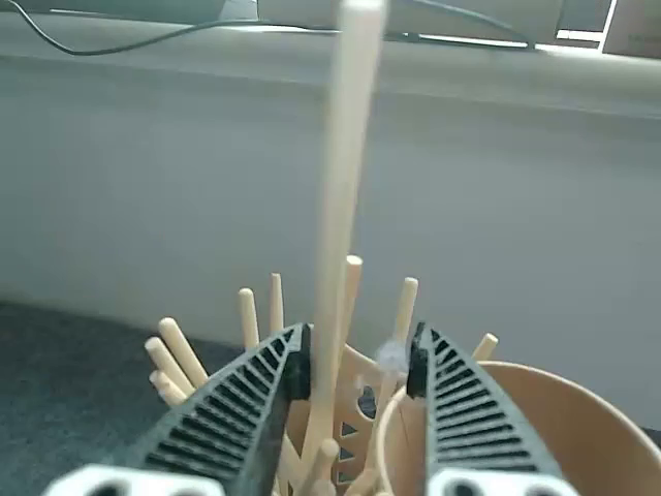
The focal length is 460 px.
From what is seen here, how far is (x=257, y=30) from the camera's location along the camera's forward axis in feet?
1.010

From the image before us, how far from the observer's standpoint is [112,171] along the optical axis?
1.343ft

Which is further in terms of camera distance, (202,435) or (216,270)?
(216,270)

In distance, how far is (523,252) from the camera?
1.151 ft

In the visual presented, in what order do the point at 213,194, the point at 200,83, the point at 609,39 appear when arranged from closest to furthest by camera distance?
the point at 609,39, the point at 200,83, the point at 213,194

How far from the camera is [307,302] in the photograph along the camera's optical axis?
1.365 feet

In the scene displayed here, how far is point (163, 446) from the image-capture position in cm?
8.2

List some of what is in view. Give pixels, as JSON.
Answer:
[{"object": "upright chopstick", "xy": [341, 207]}]

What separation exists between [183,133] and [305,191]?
0.110 meters

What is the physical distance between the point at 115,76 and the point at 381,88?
218 millimetres

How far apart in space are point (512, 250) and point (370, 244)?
0.109m

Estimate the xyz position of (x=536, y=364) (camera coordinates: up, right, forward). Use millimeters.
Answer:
(-95, 160, 385)

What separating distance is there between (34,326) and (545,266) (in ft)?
1.585

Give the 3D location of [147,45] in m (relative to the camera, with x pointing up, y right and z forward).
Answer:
(0.140, -0.135, 0.323)

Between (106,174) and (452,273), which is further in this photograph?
(106,174)

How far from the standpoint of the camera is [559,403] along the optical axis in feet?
0.467

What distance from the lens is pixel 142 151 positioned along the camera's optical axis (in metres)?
0.394

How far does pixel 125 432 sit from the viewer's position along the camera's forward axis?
355 millimetres
